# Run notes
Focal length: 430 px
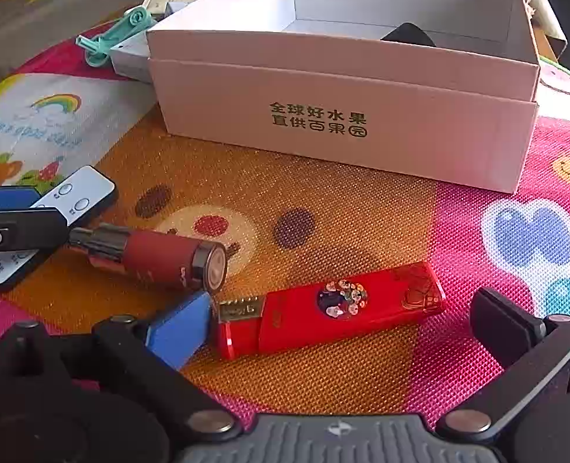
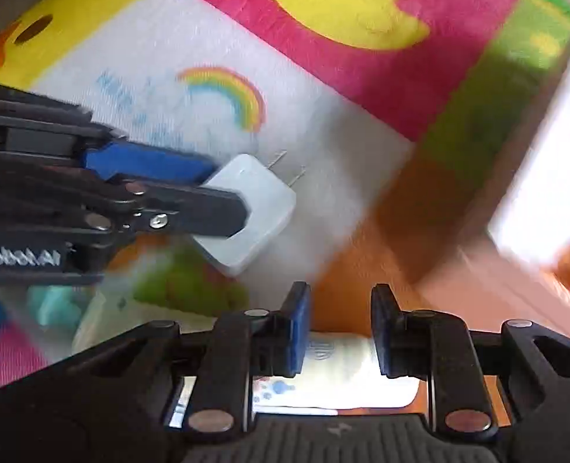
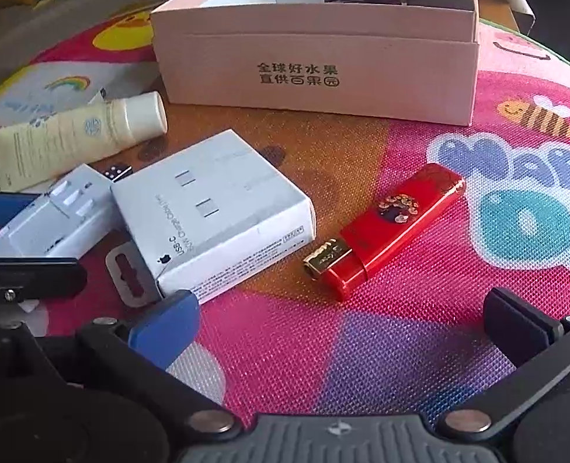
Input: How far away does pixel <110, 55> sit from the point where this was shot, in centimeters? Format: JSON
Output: {"value_cm": 38.4}
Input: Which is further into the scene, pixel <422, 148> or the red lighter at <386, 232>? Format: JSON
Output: {"value": "pixel <422, 148>"}
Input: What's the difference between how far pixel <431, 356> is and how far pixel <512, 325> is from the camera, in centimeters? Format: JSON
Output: {"value_cm": 3.4}
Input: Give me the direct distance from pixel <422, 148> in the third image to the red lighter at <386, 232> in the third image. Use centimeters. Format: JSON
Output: {"value_cm": 7.1}
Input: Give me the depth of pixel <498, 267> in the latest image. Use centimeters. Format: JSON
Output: {"value_cm": 15.7}
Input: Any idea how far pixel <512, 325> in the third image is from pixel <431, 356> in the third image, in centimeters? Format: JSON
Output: {"value_cm": 4.0}
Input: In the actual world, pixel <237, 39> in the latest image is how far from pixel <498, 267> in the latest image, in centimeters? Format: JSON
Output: {"value_cm": 18.5}
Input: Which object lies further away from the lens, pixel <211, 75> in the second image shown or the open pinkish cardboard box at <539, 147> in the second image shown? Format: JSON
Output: {"value": "pixel <211, 75> in the second image shown"}
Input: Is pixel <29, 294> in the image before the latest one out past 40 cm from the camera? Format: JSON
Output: {"value": false}
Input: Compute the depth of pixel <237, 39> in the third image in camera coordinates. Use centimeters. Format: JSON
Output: {"value_cm": 23.3}
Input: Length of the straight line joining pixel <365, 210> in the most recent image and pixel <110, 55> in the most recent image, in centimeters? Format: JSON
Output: {"value_cm": 33.0}
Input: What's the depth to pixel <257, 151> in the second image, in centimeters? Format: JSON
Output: {"value_cm": 21.2}
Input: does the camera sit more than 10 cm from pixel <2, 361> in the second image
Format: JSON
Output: {"value": true}
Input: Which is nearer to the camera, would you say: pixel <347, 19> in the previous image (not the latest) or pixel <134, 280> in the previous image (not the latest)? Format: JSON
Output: {"value": "pixel <134, 280> in the previous image (not the latest)"}
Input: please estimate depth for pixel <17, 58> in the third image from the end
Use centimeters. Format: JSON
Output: {"value_cm": 72.8}
